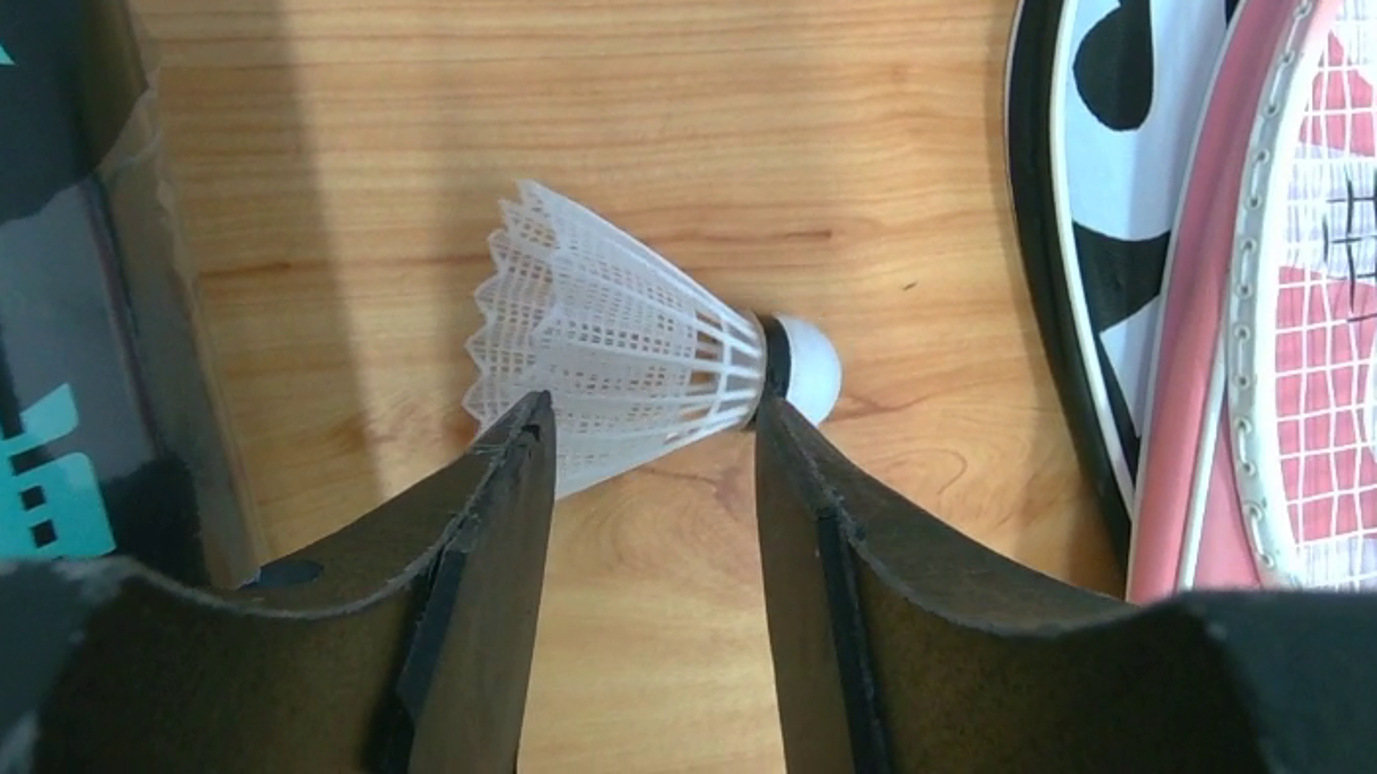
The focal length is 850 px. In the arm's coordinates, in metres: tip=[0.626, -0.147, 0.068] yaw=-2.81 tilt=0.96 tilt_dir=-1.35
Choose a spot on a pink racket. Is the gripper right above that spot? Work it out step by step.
Pink racket: at (1313, 439)
Going straight down, the gripper lands at: (630, 402)
Offset right in the picture ≈ 0.147 m
Offset up in the picture ≈ -0.006 m
Picture right, in the arm's axes = (cos(yaw), sin(yaw)) = (cos(-2.81), sin(-2.81)) = (-0.946, -0.326)
Picture up, in the arm's axes = (-sin(yaw), cos(yaw)) = (0.326, -0.946)
Move = offset right × picture right + offset up × picture up = 0.147 × (-0.946, -0.326) + (-0.006) × (0.326, -0.946) = (-0.141, -0.042) m
Target = tip + move = (0.626, -0.147) + (-0.141, -0.042) = (0.485, -0.189) m
Distance to move = √((-0.141)² + (-0.042)²) = 0.147 m
Lined up (within 0.02 m)? 0.147 ≥ 0.02, so no
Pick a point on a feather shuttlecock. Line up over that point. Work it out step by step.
Feather shuttlecock: at (655, 363)
Going straight down, the gripper lands at: (630, 402)
Offset right in the picture ≈ 0.005 m
Offset up in the picture ≈ 0.009 m
Picture right, in the arm's axes = (cos(yaw), sin(yaw)) = (cos(-2.81), sin(-2.81)) = (-0.946, -0.326)
Picture up, in the arm's axes = (-sin(yaw), cos(yaw)) = (0.326, -0.946)
Move = offset right × picture right + offset up × picture up = 0.005 × (-0.946, -0.326) + 0.009 × (0.326, -0.946) = (-0.002, -0.010) m
Target = tip + move = (0.626, -0.147) + (-0.002, -0.010) = (0.624, -0.157) m
Distance to move = √((-0.002)² + (-0.010)²) = 0.010 m
Lined up before moving (within 0.02 m)? 0.010 < 0.02, so yes
